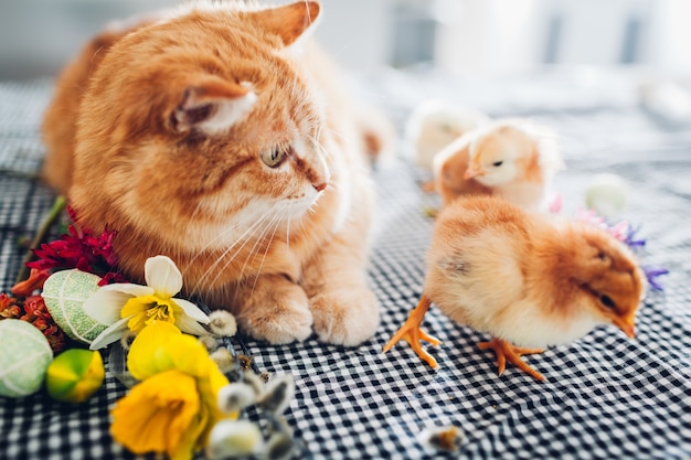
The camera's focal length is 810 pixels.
Q: Depth to the red flower near (77, 252), please. (Unit: centimeters) No need to be exact. Format: JSON
A: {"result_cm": 39}
Q: Which is at less depth: the white flower near (145, 303) or the spot at (406, 261)? Format: JSON
A: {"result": "white flower near (145, 303)"}
Q: Tell me how far into the scene the decorated easter egg near (72, 303) sits, measured from the camera. (Unit: centimeters) No need to be exact. Format: JSON
A: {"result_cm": 38}
Q: What distance separates the decorated easter egg near (72, 303) from the white flower near (145, 303)? (Unit: centimeters) No need to be exact. Format: JSON
A: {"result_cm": 4}
Q: what is distance of the chick standing on tablecloth near (523, 279) to the camera
(Unit: centimeters) No need to be exact. Format: JSON
A: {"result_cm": 36}
Q: I want to know how far the spot at (577, 236) is from the camera. (Unit: centimeters) No need to be exact. Format: JSON
A: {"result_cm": 36}
Q: distance camera the spot at (88, 194)
(Unit: centimeters) No need to be exact. Format: JSON
A: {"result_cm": 39}
